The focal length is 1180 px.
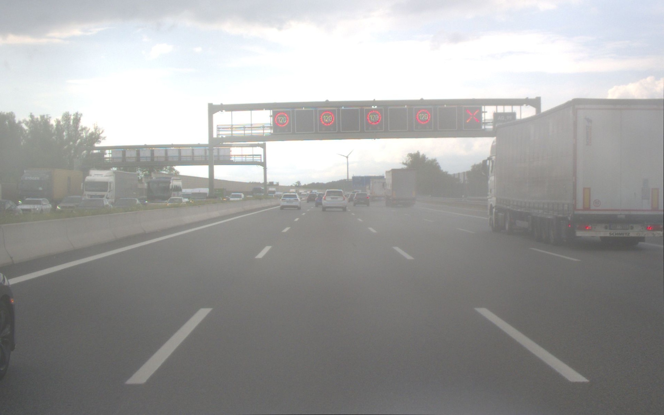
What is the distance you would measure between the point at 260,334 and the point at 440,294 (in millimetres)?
5701

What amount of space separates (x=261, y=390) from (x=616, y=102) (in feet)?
74.7

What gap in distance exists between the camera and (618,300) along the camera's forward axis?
17.0 m

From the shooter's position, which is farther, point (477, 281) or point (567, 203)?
point (567, 203)

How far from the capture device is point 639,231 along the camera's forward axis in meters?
30.2

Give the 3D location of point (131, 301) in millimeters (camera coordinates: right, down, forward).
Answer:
(-2774, 1356, 16555)

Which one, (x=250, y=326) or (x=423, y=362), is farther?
(x=250, y=326)

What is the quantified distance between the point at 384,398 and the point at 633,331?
5192 mm

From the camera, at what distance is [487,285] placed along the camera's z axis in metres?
19.6

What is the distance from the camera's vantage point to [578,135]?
105 ft

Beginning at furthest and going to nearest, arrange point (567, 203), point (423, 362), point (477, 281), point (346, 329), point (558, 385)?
point (567, 203) > point (477, 281) > point (346, 329) > point (423, 362) > point (558, 385)

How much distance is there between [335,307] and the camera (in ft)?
51.4

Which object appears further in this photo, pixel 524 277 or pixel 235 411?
pixel 524 277

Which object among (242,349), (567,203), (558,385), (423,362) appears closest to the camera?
(558,385)

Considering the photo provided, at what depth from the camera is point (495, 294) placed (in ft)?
58.8

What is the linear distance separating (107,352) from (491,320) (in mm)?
5024

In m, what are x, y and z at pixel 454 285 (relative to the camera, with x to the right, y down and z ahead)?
(2.07, 1.34, 19.63)

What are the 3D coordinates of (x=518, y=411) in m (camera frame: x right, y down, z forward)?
(1.33, 1.45, 8.30)

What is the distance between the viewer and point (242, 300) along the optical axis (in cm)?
1664

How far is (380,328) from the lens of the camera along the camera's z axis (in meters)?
13.3

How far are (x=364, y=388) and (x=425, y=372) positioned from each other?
112cm

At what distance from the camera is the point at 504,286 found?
19436mm

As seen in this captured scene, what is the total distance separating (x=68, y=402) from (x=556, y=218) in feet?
75.3
